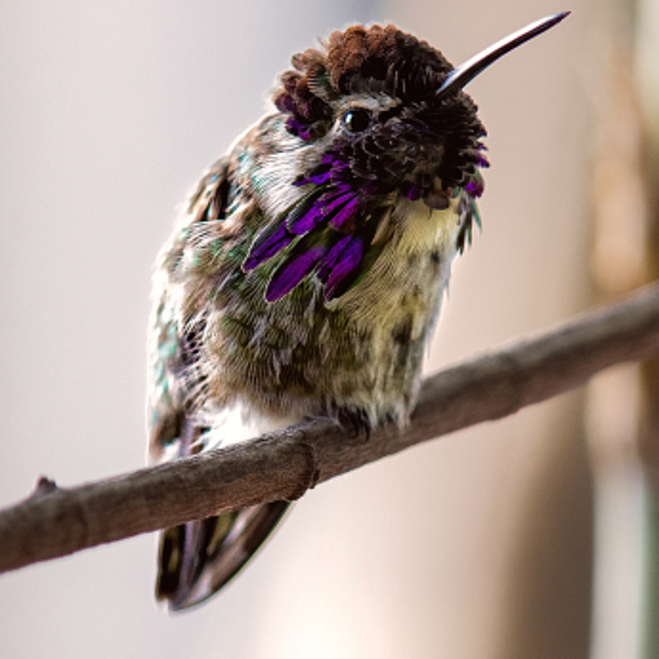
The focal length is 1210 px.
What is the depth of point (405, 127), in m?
0.124
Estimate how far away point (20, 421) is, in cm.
19.3
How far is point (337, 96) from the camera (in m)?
0.127
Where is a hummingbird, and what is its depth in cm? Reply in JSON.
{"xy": [314, 270], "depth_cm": 13.1}
